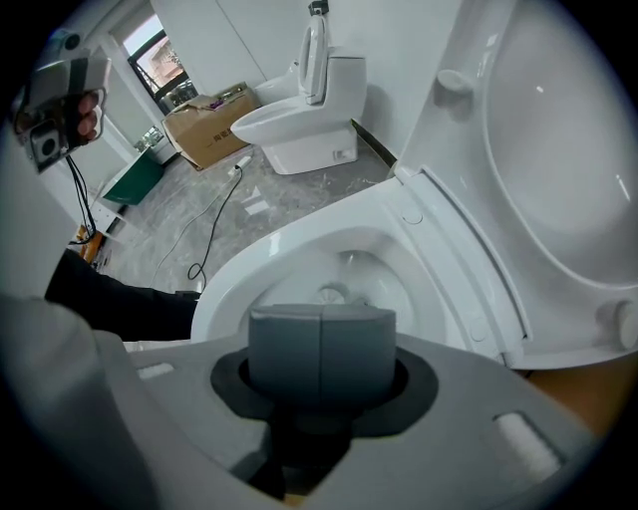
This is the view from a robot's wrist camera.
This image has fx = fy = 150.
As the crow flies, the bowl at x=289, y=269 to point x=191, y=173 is 1.993 m.
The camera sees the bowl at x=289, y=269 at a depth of 0.276 m.
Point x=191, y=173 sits 1.309 m from the camera.
